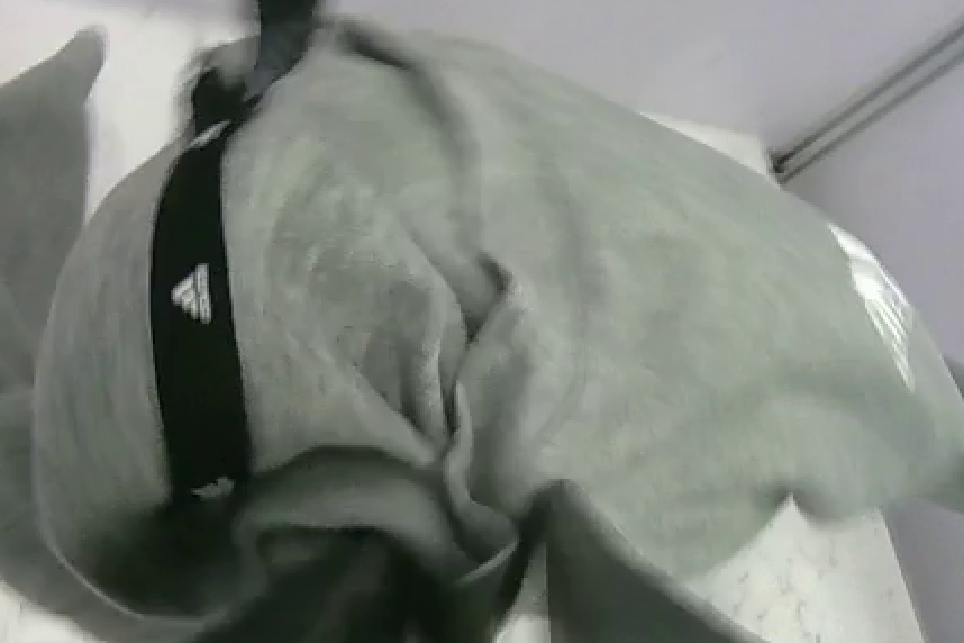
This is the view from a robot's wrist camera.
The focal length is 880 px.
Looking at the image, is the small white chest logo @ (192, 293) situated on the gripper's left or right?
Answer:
Left.
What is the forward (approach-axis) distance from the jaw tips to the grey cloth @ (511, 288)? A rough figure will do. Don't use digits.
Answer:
Two centimetres.
